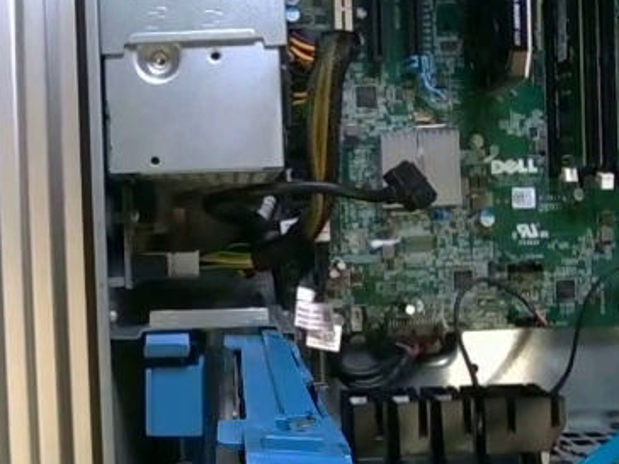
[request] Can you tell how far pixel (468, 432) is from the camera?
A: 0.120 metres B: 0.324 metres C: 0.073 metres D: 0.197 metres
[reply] B
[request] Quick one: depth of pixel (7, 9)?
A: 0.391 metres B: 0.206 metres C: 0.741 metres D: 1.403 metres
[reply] A
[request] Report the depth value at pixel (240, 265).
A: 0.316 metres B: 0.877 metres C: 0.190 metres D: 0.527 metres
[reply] A
